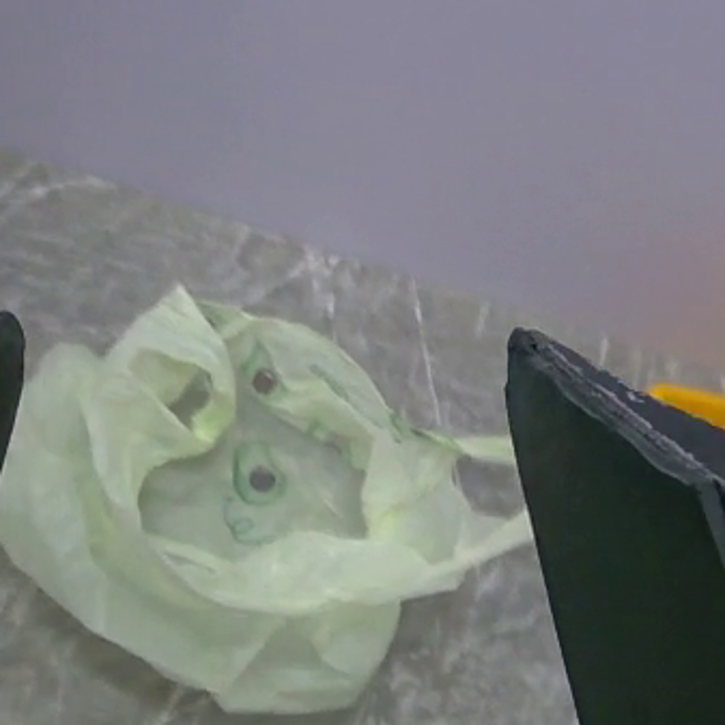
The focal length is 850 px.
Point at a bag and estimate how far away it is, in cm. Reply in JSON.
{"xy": [216, 489], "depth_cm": 68.1}
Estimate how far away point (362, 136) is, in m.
0.797
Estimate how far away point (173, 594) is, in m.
0.538
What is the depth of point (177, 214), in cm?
86.6
